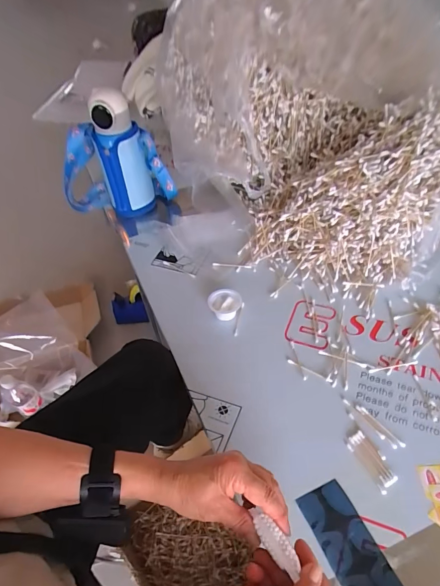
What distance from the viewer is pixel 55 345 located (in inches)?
41.10

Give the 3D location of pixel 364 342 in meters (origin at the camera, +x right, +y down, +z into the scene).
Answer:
(0.227, 0.086, 0.544)

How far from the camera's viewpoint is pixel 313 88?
73.8cm

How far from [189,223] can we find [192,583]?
73.6cm

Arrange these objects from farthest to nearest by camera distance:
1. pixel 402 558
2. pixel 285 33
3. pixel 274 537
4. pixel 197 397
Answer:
pixel 285 33 → pixel 197 397 → pixel 402 558 → pixel 274 537

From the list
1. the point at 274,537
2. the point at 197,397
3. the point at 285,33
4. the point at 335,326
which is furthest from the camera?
the point at 285,33

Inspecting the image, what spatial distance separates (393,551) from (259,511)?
184 millimetres

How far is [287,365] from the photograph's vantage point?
52.2cm

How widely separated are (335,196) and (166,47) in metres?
0.52

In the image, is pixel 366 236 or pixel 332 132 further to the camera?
pixel 332 132

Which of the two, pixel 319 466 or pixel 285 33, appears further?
pixel 285 33

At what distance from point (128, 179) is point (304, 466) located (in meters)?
0.67

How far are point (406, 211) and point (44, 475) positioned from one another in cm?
61.2

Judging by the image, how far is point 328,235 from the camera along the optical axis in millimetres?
641

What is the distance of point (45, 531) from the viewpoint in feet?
0.98

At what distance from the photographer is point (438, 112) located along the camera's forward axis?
0.59 m

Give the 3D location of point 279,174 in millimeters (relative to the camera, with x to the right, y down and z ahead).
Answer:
(120, -217, 778)

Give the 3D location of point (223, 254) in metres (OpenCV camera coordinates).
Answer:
(0.007, -0.059, 0.705)

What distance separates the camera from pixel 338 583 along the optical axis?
0.31m

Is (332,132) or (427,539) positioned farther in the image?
(332,132)

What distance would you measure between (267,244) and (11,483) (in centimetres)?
56.2

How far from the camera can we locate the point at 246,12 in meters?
0.75

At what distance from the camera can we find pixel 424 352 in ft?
1.70
